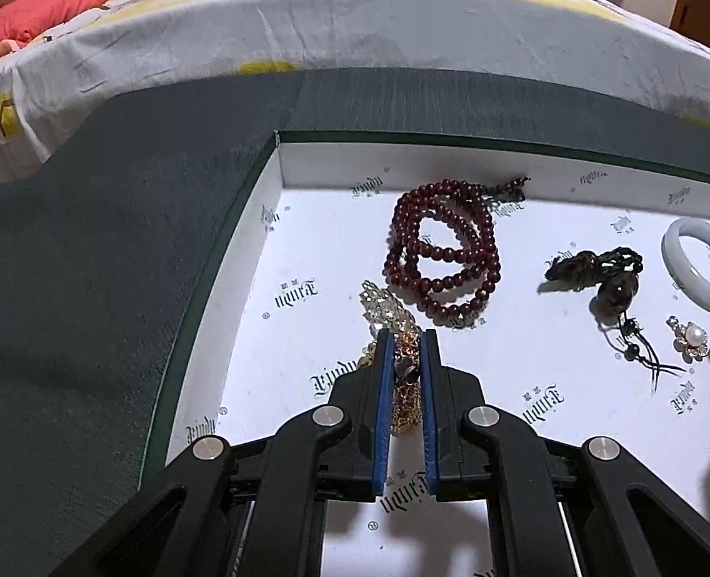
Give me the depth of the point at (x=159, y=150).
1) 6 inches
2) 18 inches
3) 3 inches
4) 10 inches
4
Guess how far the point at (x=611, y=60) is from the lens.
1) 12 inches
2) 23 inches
1
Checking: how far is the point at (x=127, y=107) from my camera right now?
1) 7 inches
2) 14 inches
2
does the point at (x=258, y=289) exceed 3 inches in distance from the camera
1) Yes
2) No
1
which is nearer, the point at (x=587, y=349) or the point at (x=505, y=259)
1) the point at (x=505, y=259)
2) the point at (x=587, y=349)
2
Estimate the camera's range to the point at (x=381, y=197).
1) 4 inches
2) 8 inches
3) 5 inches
2
